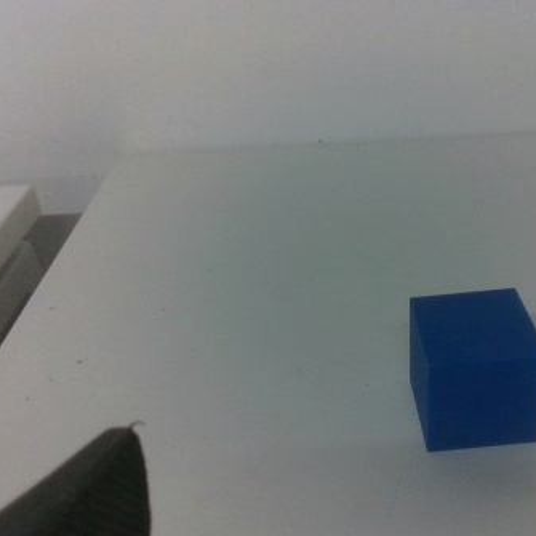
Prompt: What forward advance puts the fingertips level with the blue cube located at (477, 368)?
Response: 15.9 centimetres

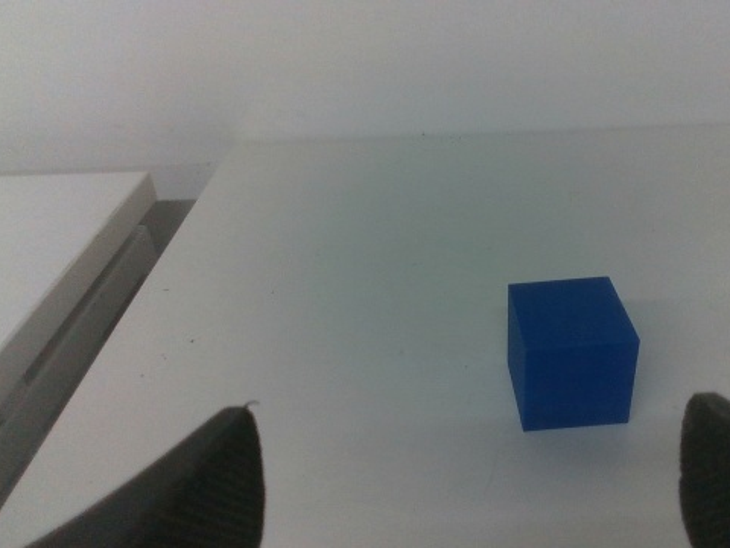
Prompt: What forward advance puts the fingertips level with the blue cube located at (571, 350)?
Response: 15.9 centimetres

